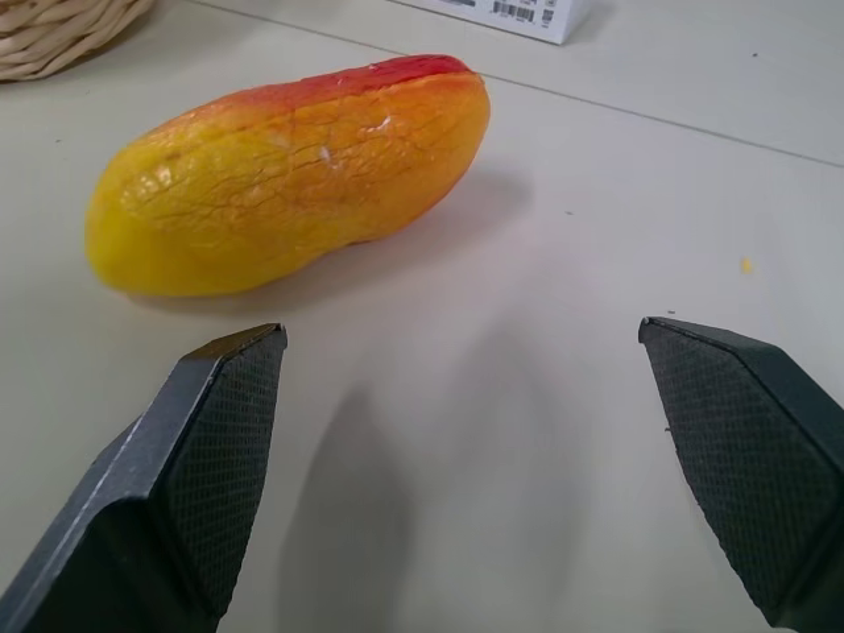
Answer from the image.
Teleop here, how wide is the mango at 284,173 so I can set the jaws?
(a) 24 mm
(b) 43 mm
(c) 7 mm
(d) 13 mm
(b)
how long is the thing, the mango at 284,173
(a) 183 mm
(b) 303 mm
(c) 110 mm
(c)
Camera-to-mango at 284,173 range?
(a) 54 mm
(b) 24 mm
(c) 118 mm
(c)
